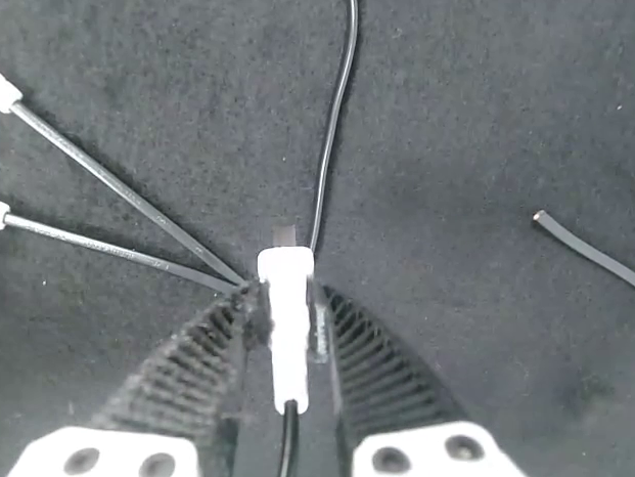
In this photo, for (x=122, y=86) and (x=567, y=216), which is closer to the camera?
(x=122, y=86)

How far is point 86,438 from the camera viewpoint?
0.251 feet

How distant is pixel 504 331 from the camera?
20.3 cm

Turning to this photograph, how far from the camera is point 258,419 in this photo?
0.213 m

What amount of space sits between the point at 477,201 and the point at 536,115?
0.038 metres

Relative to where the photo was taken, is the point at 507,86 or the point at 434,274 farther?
the point at 434,274

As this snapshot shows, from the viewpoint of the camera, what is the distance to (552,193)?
7.29 inches

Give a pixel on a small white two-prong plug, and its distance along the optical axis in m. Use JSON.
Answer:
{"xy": [284, 349], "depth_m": 0.124}

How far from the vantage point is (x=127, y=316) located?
0.641 feet

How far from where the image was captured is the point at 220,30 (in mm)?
163

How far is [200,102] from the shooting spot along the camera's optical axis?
0.558ft

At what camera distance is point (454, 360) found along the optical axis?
0.207 m

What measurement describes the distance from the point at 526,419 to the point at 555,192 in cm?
10.7

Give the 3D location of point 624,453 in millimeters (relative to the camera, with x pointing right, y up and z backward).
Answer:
(149, -105, -227)

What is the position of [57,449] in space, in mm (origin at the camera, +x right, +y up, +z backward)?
(-41, -34, -74)

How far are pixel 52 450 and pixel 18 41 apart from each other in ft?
0.489

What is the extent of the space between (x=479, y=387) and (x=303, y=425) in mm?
82
